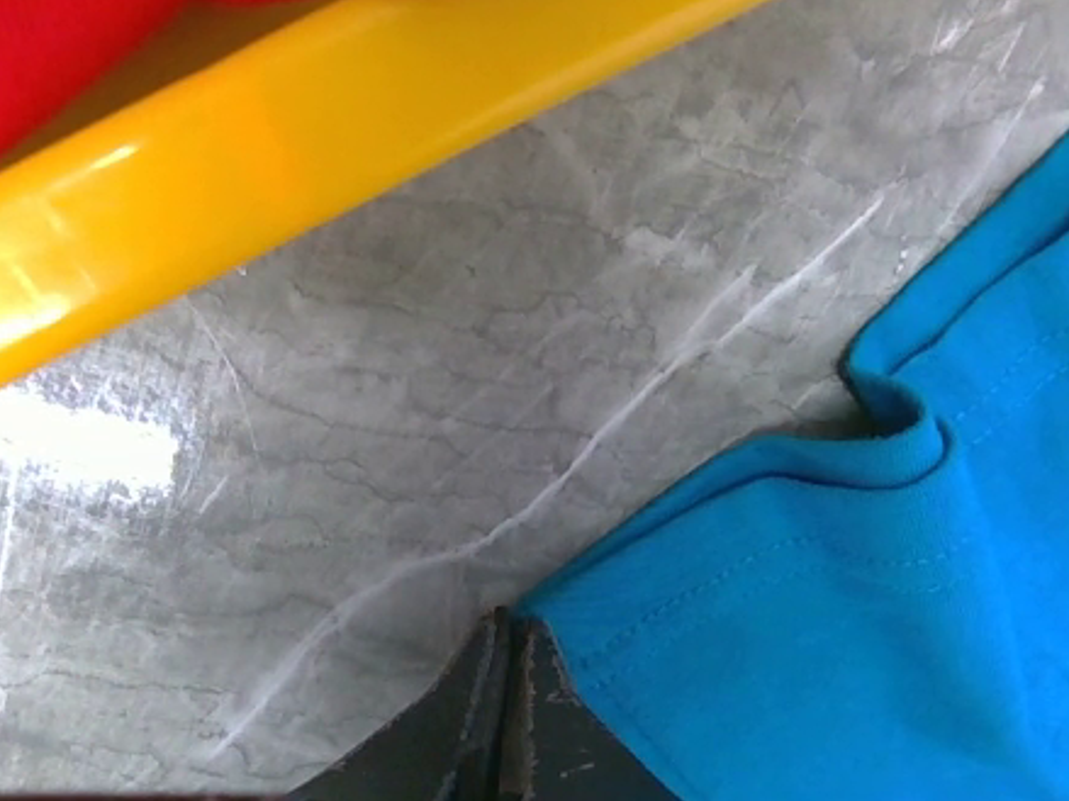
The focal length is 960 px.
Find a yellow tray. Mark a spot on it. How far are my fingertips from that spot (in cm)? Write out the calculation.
Where the fingertips would meet: at (515, 638), depth ≈ 14.9 cm
Yellow tray: at (247, 147), depth ≈ 6.4 cm
Ahead = object depth − fingertip depth = 6.4 − 14.9 = -8.5 cm
Right of the fingertips ≈ -1.5 cm
Down from the fingertips ≈ -4.3 cm
Straight-line distance = √(ahead² + right² + down²) = √((-8.5)² + (-1.5)² + (-4.3)²) = 9.6 cm
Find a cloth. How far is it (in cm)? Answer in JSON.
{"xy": [1031, 614], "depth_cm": 17.0}
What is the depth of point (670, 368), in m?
0.143
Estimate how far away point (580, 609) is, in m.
0.153
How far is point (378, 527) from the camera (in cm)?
14.2
